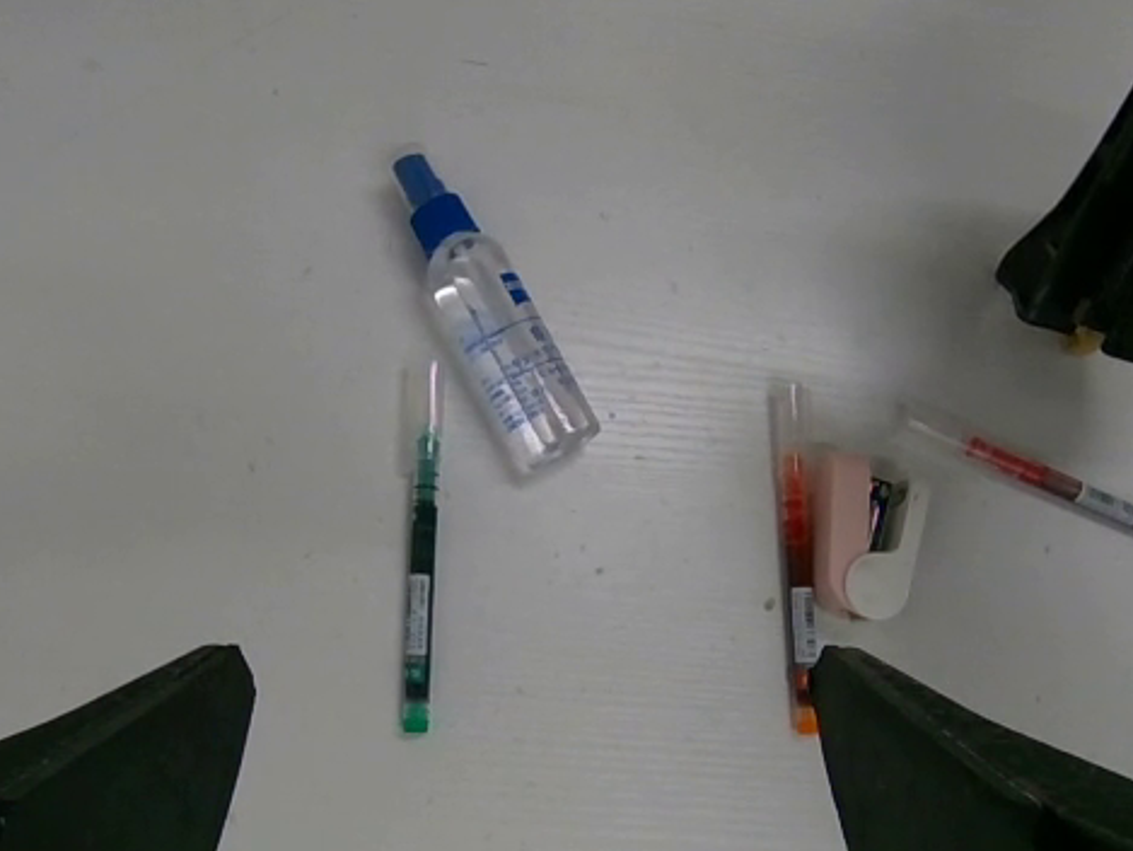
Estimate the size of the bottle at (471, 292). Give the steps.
Real span: about 12.9 cm
Edges: (399, 159), (562, 459)
Span in pixels = sqrt((562 - 399)^2 + (459 - 159)^2) = 341 px
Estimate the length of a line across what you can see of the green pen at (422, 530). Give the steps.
Real span: about 13.9 cm
Edges: (414, 734), (430, 366)
Span in pixels = sqrt((430 - 414)^2 + (734 - 366)^2) = 368 px
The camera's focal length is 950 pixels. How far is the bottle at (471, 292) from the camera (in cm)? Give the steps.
Distance = focal length * real span / span in pixels = 950 * 12.9 / 341 = 35.9 cm
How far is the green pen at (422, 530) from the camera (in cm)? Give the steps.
Distance = focal length * real span / span in pixels = 950 * 13.9 / 368 = 35.9 cm
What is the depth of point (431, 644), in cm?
34.9
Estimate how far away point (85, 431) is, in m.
0.341
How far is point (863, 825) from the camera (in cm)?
12.8
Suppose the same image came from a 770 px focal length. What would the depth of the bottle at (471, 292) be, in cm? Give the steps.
Distance = focal length * real span / span in pixels = 770 * 12.9 / 341 = 29.1 cm
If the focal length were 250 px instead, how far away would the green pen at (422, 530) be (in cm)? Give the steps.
Distance = focal length * real span / span in pixels = 250 * 13.9 / 368 = 9.4 cm
